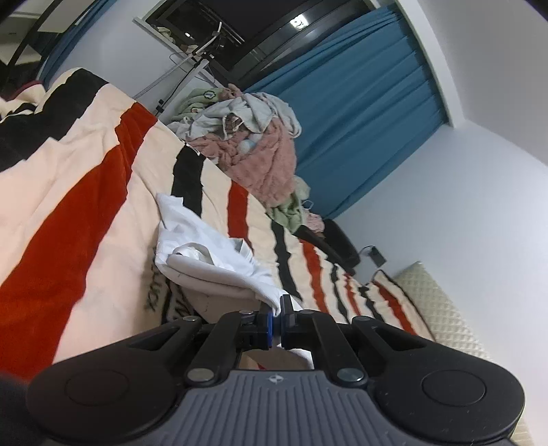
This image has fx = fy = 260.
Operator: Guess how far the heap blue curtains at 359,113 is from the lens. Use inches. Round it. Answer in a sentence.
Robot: Looking through the camera, the heap blue curtains at 359,113 is about 75 inches away.
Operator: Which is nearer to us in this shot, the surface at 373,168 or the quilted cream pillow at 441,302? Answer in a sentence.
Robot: Between the quilted cream pillow at 441,302 and the surface at 373,168, the nearer to the camera turns out to be the quilted cream pillow at 441,302.
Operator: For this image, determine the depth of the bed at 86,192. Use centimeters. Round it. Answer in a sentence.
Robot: The camera sees the bed at 86,192 at a depth of 27 centimeters.
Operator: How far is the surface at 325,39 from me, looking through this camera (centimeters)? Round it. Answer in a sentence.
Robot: The distance between the lens and the surface at 325,39 is 148 centimeters.
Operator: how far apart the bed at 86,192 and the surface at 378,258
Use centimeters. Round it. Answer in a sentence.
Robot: The distance of the bed at 86,192 from the surface at 378,258 is about 205 centimeters.
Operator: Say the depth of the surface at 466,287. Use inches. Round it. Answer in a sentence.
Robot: The range from the camera to the surface at 466,287 is 55 inches.
